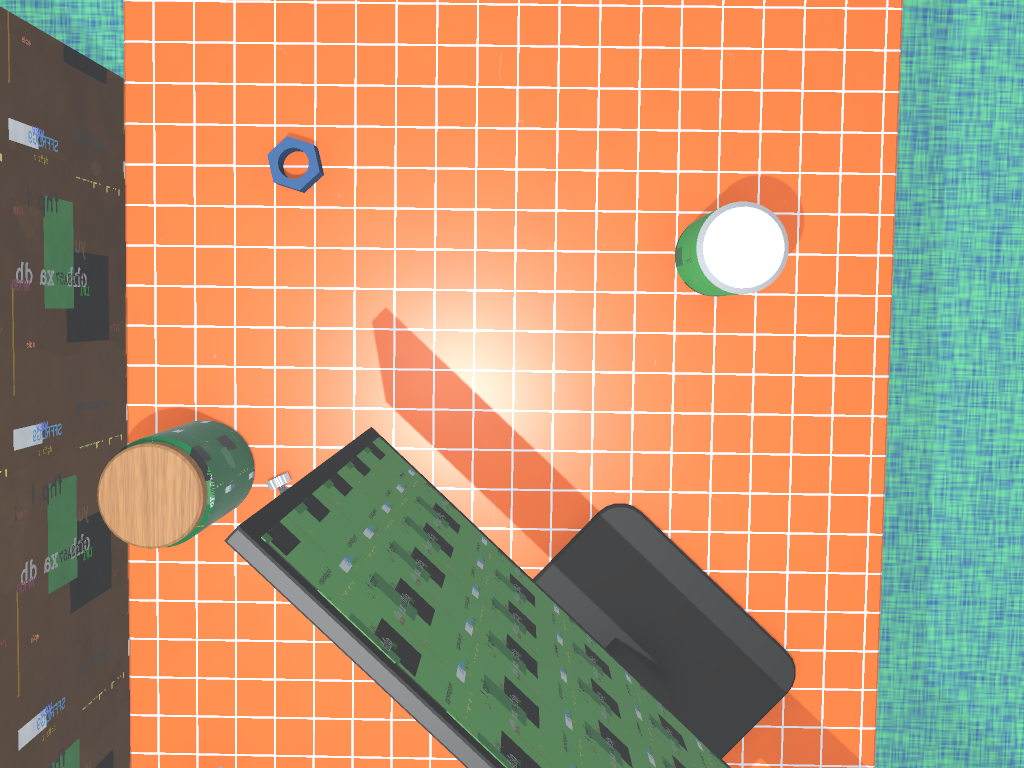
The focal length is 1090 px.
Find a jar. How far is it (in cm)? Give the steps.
Location: (175, 483)
Edge pixels: (145, 437), (205, 527)
Size in the image = √((205 - 145)² + (527 - 437)²) = 108 px
Physical size ≈ 7.8 cm
Distance from the camera = focal length × physical size / size in the image = 1090 × 7.8 / 108 = 78.7 cm
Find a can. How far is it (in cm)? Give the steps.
Location: (732, 250)
Edge pixels: (732, 203), (732, 294)
Size in the image = 294 - 203 = 91 px
Physical size ≈ 6.5 cm
Distance from the camera = focal length × physical size / size in the image = 1090 × 6.5 / 91 = 77.9 cm
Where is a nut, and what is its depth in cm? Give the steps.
Location: (279, 160)
Edge pixels: (267, 154), (323, 173)
Size in the image = √((323 - 267)² + (173 - 154)²) = 59 px
Physical size ≈ 4.7 cm
Distance from the camera = focal length × physical size / size in the image = 1090 × 4.7 / 59 = 86.8 cm
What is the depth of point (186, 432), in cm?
82.5
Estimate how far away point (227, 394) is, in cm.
91.1
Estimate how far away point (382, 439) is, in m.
0.765
